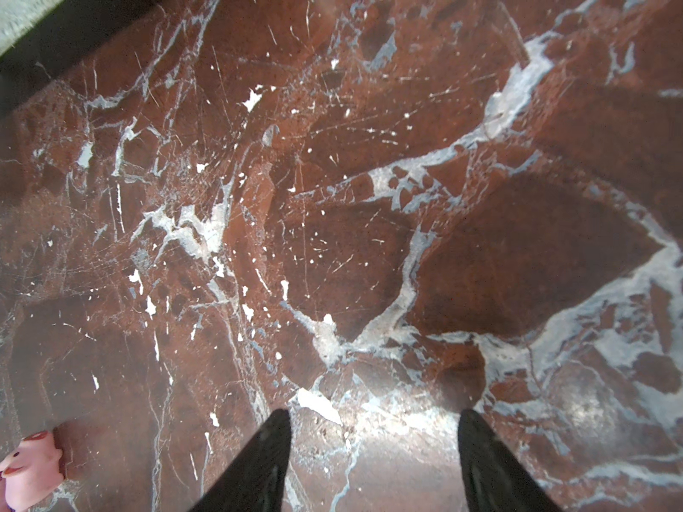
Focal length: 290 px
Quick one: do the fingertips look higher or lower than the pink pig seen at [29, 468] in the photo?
higher
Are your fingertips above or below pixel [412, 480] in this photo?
above
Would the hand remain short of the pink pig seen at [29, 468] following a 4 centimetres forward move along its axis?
yes
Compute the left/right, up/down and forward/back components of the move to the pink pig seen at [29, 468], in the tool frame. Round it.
10 inches to the left, then 5 inches down, then 3 inches forward
